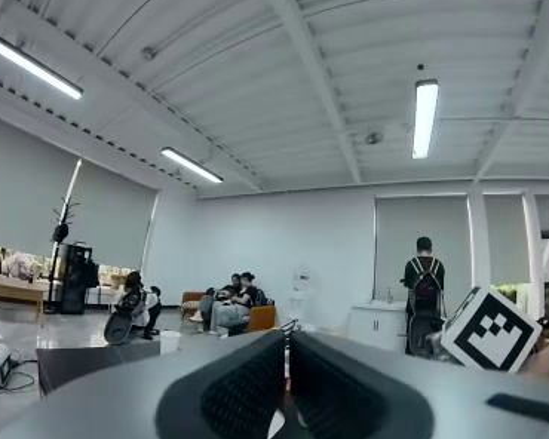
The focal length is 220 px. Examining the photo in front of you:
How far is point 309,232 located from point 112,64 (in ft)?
12.063

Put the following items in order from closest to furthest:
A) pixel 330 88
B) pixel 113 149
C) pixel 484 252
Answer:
pixel 330 88
pixel 484 252
pixel 113 149

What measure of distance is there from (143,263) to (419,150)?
5.122m

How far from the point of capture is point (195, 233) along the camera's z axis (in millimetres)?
5055

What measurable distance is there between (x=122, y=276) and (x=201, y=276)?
1.602 m

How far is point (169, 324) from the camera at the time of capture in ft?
11.039

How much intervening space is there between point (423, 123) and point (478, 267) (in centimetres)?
248.7

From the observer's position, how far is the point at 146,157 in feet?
13.012

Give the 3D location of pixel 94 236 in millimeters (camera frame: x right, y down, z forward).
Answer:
(-3271, 291, 3473)

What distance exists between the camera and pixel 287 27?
4.241 feet

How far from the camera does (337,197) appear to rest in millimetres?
3895

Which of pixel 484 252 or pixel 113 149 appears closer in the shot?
pixel 484 252

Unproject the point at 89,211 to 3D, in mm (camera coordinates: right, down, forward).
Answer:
(-3317, -163, 3416)

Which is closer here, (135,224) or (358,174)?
(358,174)

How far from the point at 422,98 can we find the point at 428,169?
6.552ft

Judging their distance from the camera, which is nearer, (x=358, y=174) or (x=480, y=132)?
(x=480, y=132)

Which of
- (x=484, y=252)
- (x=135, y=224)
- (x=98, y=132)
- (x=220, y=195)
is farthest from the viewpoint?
(x=220, y=195)

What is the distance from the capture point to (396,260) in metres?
3.258

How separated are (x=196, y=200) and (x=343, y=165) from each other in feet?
11.887

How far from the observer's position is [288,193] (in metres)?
4.330

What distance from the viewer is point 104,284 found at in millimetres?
3547

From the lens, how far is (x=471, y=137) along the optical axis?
2188mm

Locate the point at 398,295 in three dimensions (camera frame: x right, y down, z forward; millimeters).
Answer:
(1935, 1199, 3112)
